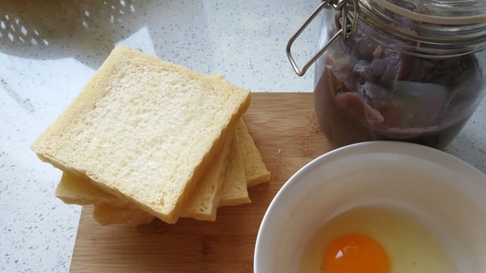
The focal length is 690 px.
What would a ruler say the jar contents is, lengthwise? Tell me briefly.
End to end, the jar contents spans about 3.7 inches.

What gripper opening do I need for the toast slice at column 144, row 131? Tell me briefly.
For the toast slice at column 144, row 131, the width is 4.5 inches.

